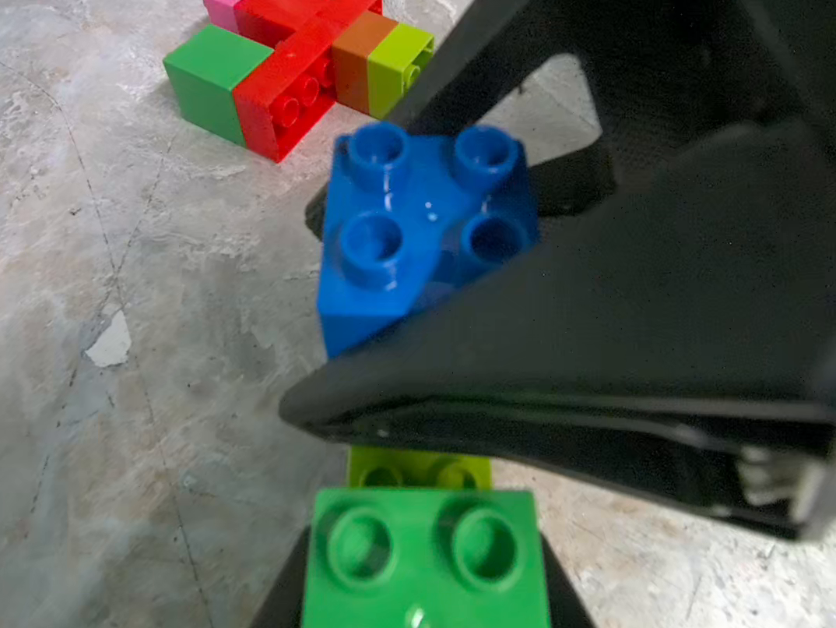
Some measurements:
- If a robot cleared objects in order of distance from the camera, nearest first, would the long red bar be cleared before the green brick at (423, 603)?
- no
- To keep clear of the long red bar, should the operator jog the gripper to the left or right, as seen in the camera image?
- right
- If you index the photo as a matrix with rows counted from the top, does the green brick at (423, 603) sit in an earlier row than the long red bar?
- no
